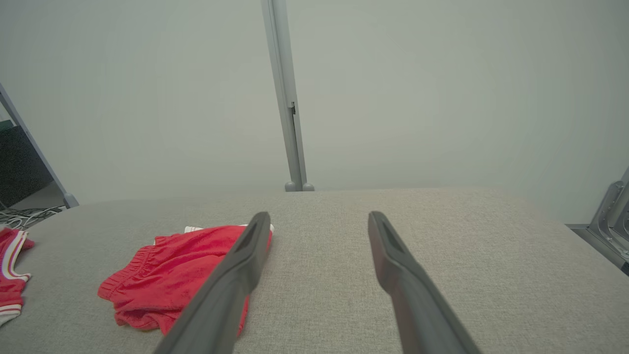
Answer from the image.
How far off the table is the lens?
218 millimetres
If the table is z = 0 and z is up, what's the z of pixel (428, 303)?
161 millimetres
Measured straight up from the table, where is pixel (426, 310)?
161 millimetres
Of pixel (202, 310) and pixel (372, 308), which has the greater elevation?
Pixel (202, 310)
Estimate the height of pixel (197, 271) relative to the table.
38 millimetres
